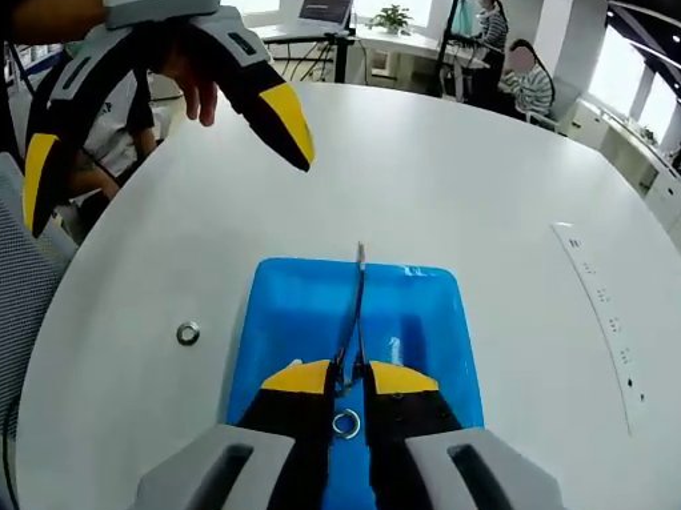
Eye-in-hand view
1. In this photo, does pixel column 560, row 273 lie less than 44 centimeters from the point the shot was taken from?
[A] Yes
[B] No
[A] Yes
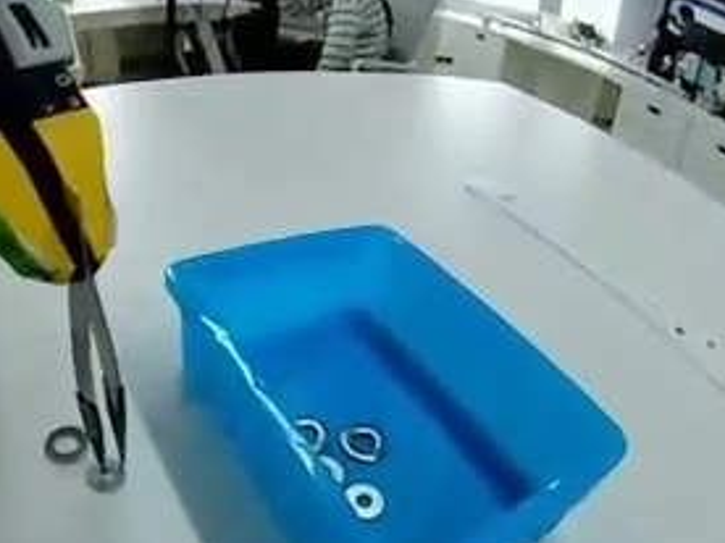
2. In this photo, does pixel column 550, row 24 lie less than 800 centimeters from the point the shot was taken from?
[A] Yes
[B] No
[A] Yes
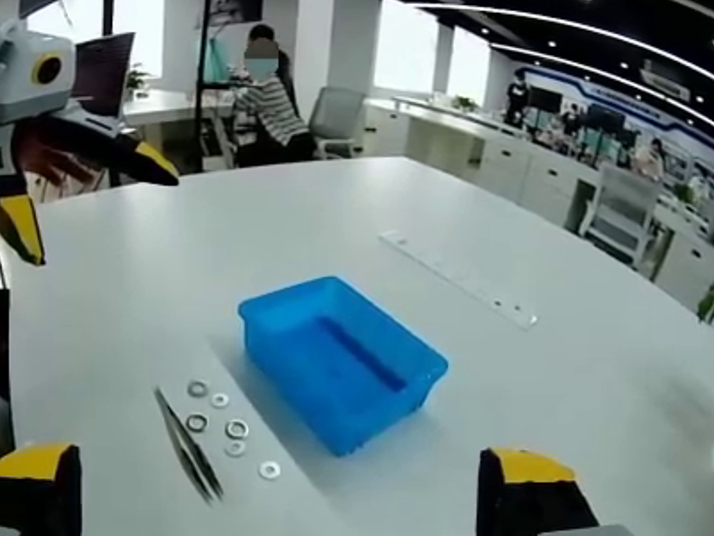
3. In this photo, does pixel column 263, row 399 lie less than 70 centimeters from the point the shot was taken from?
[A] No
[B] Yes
[B] Yes
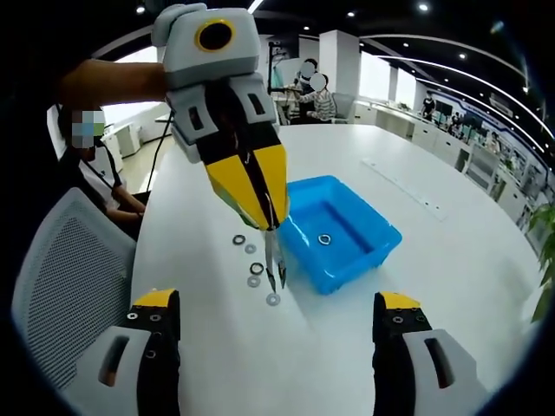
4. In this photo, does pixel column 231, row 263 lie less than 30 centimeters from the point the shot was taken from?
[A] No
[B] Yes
[B] Yes
